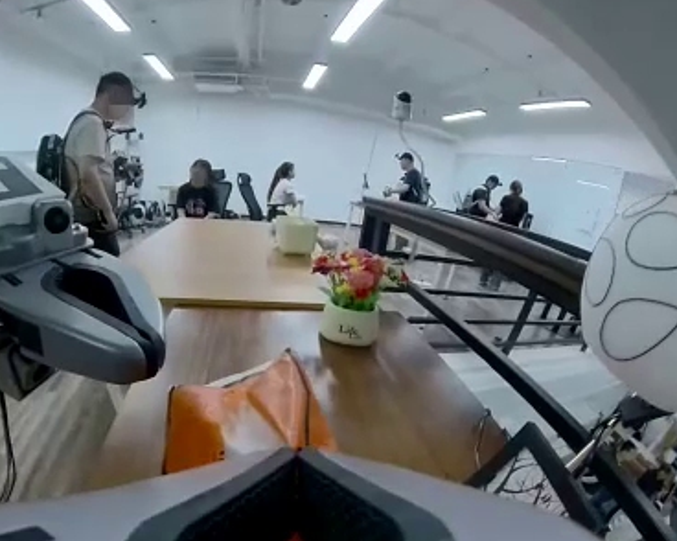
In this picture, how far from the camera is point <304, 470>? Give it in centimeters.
~8.5 cm

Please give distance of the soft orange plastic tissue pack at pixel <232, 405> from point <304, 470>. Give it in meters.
~0.054 m

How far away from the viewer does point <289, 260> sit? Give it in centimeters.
~102.4 cm

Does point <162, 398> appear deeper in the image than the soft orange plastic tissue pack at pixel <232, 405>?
yes

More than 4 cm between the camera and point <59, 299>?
yes

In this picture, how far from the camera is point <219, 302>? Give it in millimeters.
~634 mm

